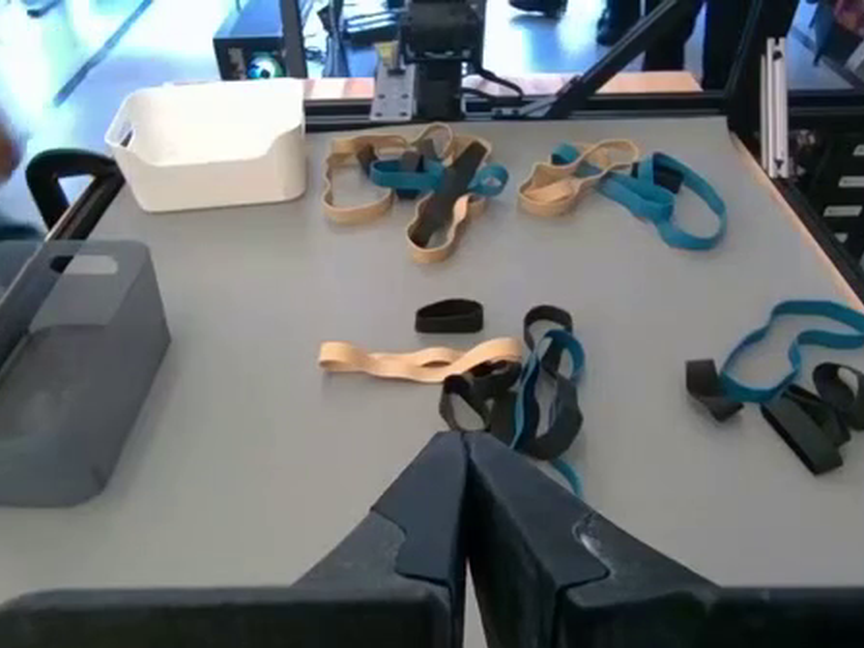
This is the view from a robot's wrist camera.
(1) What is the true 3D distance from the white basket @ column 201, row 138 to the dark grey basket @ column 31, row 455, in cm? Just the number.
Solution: 49.1
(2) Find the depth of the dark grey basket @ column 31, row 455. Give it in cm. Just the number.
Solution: 36.4
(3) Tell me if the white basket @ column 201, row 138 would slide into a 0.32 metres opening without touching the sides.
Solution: yes
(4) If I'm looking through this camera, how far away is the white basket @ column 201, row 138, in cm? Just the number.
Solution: 73.9
